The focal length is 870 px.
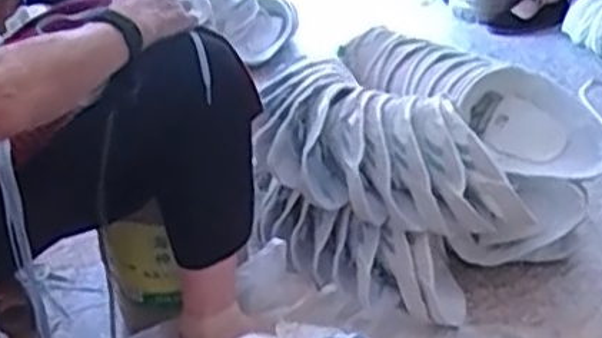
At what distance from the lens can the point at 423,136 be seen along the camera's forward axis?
127.9 cm

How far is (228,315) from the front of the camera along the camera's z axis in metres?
1.160

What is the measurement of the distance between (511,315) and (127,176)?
0.629 m

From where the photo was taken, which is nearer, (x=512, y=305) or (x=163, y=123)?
(x=163, y=123)

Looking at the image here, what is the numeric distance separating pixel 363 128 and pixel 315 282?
0.242 metres

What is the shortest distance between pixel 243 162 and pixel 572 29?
1428 mm

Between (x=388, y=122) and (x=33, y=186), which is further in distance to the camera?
(x=388, y=122)

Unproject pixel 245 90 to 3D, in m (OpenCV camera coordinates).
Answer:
(-0.069, -0.096, 1.081)

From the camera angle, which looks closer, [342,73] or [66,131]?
[66,131]

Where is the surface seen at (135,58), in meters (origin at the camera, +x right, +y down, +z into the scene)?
(-0.189, -0.126, 0.990)

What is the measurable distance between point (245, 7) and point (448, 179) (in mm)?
1162

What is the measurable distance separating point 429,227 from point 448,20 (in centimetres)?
145.2

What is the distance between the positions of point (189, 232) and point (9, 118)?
436mm

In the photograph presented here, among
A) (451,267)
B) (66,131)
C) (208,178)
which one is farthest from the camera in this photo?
(451,267)

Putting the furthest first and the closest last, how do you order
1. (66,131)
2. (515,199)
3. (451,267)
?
(451,267)
(515,199)
(66,131)

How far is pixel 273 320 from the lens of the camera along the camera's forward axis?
1.223 m

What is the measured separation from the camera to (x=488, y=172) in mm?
1261

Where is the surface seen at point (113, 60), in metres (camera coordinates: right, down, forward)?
(-0.185, -0.107, 0.859)

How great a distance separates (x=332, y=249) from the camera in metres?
1.349

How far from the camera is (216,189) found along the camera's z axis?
1.137 metres

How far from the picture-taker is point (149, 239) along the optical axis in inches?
45.19

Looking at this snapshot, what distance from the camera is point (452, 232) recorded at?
1319 millimetres

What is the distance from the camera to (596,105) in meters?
1.954
